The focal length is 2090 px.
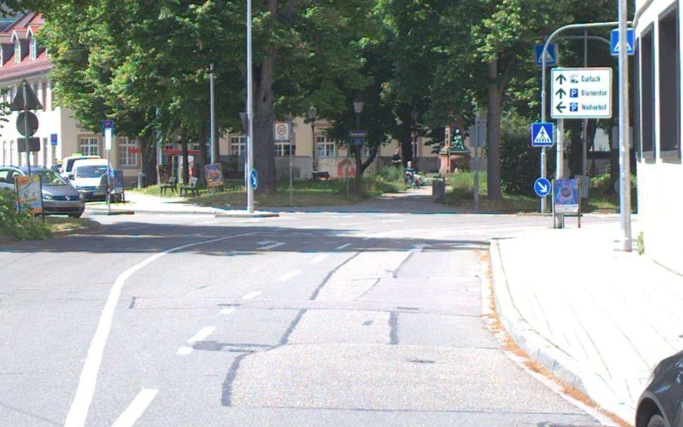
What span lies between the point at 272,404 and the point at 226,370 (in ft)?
7.69

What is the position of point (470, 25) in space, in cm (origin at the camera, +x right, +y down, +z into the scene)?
(461, -666, 7474)

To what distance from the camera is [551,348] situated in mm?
17858

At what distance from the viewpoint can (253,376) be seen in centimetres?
1565

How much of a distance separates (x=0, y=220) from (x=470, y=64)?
32.7 meters

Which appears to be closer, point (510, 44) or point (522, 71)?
point (510, 44)

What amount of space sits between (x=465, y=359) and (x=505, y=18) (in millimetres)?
60462

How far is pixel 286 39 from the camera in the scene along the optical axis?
2885 inches

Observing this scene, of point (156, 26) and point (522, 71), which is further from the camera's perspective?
point (522, 71)

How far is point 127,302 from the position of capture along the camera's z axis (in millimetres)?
24584

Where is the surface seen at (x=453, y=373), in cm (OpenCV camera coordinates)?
(87, 124, 1628)

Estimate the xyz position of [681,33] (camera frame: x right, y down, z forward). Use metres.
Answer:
(4.87, -2.57, 30.19)

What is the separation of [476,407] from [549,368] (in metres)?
3.42

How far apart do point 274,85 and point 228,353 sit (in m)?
57.8

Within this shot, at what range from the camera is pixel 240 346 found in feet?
61.4

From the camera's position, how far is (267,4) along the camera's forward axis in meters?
74.0

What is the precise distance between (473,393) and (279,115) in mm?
60805

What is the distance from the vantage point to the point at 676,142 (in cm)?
3176

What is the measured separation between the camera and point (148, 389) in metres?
14.7

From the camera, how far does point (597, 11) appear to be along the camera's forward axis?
7646 cm
